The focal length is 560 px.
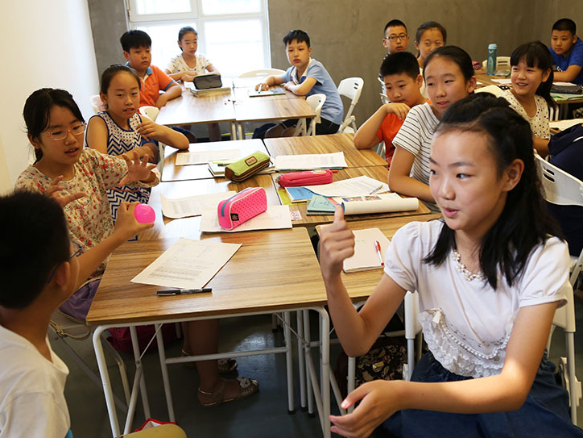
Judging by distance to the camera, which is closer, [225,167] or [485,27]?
[225,167]

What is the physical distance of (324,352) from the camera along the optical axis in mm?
1657

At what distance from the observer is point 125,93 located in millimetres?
2769

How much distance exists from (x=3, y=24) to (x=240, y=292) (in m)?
3.07

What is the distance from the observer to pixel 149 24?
6.44 meters

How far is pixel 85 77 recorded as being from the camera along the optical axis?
567cm

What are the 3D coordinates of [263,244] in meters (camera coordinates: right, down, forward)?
(-0.09, 0.09, 1.89)

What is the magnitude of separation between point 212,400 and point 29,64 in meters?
3.05

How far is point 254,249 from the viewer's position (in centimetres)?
185

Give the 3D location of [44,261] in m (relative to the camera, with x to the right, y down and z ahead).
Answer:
(-0.50, 0.09, 1.14)

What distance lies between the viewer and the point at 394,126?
116 inches

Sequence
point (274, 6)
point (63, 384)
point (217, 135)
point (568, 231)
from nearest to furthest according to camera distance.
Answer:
point (63, 384)
point (568, 231)
point (217, 135)
point (274, 6)

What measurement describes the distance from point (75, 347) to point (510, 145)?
2239 mm

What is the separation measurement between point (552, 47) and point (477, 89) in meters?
1.30

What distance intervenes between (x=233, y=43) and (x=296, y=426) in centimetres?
542

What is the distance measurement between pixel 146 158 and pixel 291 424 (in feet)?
3.97

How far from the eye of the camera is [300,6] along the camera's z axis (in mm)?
6311

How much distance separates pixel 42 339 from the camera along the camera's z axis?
1.22 metres

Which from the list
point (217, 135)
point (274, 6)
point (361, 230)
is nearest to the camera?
point (361, 230)

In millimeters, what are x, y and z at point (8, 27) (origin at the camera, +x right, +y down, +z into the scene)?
(-1874, -1264, 3741)

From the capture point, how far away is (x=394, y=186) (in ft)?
7.60

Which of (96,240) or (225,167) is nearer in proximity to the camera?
(96,240)
